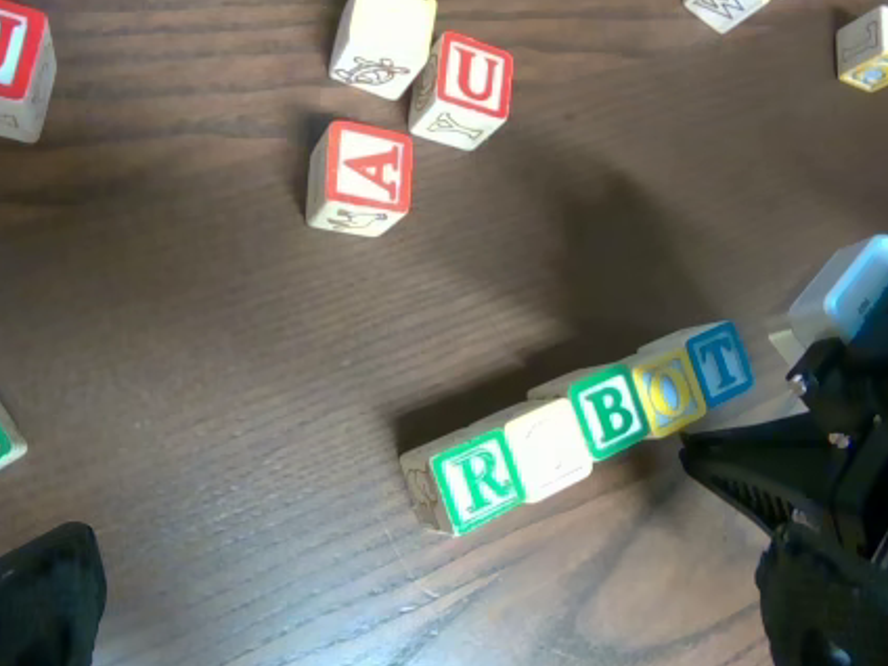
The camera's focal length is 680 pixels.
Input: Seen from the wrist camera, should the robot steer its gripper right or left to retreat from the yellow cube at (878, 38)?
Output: left
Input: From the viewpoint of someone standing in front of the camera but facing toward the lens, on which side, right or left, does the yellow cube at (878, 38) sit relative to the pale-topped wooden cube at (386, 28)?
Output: left
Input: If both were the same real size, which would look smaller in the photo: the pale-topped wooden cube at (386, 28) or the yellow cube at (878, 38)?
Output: the yellow cube
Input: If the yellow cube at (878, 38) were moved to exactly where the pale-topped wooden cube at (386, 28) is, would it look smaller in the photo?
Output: no
